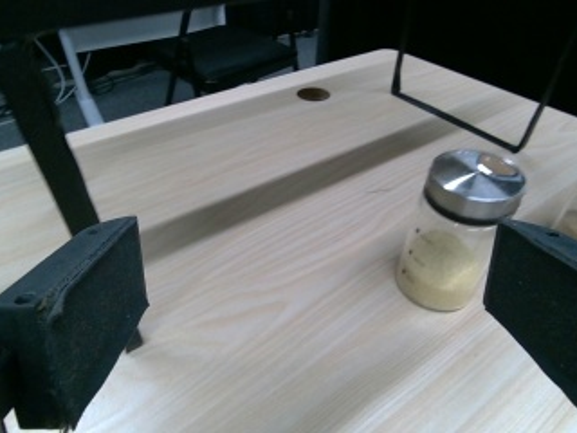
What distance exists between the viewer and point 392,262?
330mm

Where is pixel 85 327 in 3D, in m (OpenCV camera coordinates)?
(-0.038, 0.021, 0.071)

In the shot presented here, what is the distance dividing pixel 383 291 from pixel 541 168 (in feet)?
0.900

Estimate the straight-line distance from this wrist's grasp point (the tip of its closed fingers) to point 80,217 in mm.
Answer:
128

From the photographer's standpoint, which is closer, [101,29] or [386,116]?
[386,116]

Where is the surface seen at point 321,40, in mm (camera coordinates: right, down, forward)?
(113, -599, 1332)

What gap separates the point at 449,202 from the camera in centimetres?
23.6

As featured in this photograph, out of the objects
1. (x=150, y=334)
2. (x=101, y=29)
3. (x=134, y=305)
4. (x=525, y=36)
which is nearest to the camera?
(x=134, y=305)

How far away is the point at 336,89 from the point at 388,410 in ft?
1.541

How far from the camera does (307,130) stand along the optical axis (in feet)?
1.624

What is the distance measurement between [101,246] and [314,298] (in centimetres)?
23.6

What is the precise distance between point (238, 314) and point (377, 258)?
126 millimetres

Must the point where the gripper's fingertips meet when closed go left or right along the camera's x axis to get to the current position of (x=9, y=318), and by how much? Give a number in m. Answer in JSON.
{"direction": "left", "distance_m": 0.050}

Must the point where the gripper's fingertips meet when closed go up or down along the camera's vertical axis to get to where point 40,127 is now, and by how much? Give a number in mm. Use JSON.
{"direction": "up", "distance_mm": 44}

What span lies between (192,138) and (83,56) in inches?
70.33

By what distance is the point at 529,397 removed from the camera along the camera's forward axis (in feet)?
0.809

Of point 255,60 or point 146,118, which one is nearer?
point 146,118

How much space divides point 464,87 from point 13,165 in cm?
62.2

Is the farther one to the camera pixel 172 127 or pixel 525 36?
pixel 525 36

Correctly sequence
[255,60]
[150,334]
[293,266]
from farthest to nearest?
[255,60] → [293,266] → [150,334]

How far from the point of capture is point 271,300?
298 mm

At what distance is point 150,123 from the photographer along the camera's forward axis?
50.3cm

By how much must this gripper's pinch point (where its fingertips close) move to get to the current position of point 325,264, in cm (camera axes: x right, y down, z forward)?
(2.4, 3.2, 21.3)

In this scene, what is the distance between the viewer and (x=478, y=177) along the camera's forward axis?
0.238 meters

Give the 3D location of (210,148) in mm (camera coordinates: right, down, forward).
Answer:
(-92, -79, 458)

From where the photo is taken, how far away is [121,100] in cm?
194.2

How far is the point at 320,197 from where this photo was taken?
0.393m
